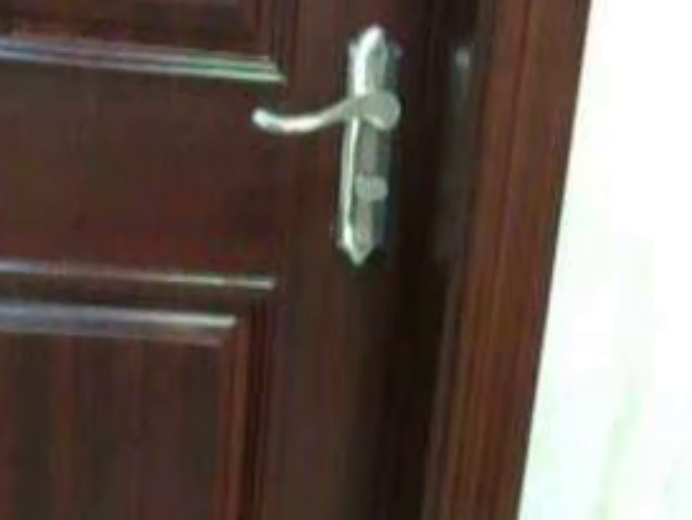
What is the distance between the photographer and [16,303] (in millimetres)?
676

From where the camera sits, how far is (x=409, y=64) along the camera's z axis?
721mm

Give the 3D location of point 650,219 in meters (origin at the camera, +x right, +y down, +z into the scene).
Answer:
(0.231, -0.021, 0.685)

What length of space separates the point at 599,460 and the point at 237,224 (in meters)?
0.335

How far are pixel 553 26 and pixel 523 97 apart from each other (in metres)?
0.041

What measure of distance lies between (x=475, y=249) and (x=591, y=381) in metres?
0.139

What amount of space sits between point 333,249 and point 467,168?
0.456 ft

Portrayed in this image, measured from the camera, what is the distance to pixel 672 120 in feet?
2.222

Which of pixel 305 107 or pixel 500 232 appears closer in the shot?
pixel 500 232

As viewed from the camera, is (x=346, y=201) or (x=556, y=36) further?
(x=346, y=201)

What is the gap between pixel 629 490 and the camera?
2.361ft

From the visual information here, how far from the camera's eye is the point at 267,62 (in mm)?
697

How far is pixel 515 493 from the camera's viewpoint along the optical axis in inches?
26.13

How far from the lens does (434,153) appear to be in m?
0.696

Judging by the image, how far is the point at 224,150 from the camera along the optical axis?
27.49 inches

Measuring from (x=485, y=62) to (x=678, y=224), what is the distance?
0.188m

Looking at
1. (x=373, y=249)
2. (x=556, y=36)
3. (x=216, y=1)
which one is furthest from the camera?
(x=373, y=249)

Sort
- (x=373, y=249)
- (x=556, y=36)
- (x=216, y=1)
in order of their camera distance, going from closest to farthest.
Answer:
(x=556, y=36)
(x=216, y=1)
(x=373, y=249)

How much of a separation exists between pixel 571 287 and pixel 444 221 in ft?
0.345

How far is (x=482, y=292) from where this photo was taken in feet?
2.109

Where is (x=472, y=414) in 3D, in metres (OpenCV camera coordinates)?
(0.095, 0.090, 0.652)

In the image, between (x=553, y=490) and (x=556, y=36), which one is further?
(x=553, y=490)

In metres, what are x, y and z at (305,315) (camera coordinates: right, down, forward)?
(-0.038, 0.037, 0.736)
